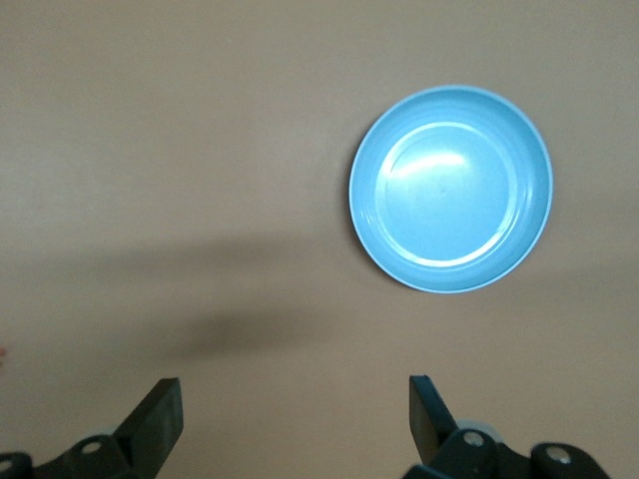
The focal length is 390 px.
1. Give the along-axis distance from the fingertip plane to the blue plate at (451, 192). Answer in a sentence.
Measured along the approach axis, the fingertips are short of the blue plate at (451, 192) by 236 mm.
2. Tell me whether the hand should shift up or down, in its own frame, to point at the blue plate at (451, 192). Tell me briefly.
It's up.
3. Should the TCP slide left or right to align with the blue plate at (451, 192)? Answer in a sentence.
For alignment with the blue plate at (451, 192), the direction of travel is right.
